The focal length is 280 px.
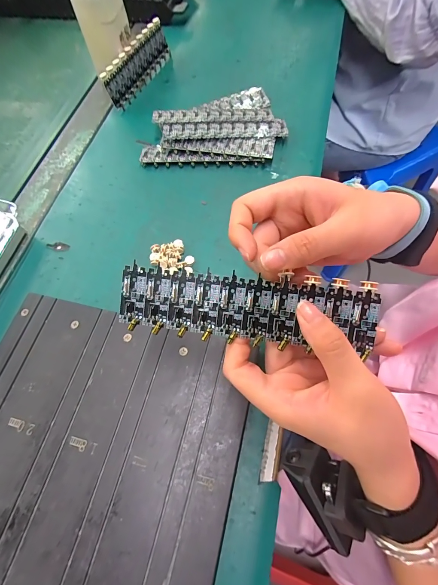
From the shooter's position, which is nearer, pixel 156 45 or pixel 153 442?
pixel 153 442

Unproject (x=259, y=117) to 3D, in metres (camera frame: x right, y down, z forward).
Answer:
(0.052, -0.228, 0.370)

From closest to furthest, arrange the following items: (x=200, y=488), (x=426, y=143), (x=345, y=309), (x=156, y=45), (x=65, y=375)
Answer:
(x=345, y=309)
(x=200, y=488)
(x=65, y=375)
(x=156, y=45)
(x=426, y=143)

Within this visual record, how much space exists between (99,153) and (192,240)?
0.189m

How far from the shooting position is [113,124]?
398mm

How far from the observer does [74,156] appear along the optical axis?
1.217ft

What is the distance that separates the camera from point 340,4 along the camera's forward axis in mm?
493

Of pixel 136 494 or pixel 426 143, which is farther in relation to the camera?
pixel 426 143

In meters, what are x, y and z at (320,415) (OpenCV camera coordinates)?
(0.056, 0.067, 0.156)

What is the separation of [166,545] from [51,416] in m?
0.129

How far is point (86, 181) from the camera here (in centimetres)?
35.4

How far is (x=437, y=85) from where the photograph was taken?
56.7 cm

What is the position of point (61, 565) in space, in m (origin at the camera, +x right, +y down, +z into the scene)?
(-0.105, 0.182, 0.189)

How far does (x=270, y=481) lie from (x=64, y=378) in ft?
0.617

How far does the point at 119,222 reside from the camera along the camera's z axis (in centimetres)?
32.8

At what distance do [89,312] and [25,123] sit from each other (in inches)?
13.11

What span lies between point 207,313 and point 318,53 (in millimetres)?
529

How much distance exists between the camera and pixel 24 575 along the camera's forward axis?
7.42 inches

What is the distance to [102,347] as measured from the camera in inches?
9.94

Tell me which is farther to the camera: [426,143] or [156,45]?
[426,143]

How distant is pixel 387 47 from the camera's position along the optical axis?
45.9 centimetres

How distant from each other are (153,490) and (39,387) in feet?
0.416

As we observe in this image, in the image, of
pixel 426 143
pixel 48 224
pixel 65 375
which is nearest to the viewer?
pixel 65 375
